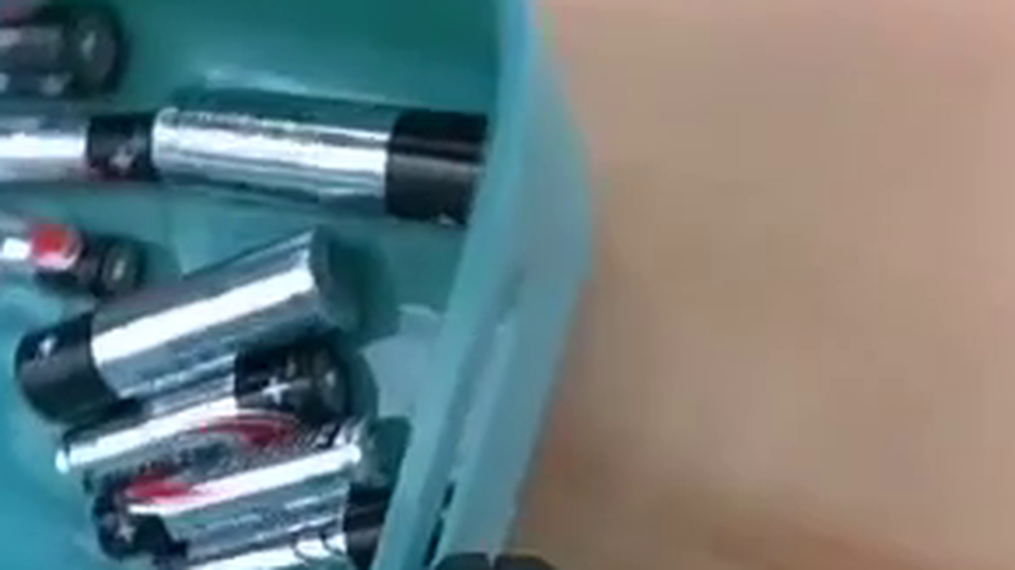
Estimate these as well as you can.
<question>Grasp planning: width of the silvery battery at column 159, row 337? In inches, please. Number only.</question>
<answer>0.6</answer>
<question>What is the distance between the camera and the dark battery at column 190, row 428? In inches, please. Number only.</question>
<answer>6.3</answer>
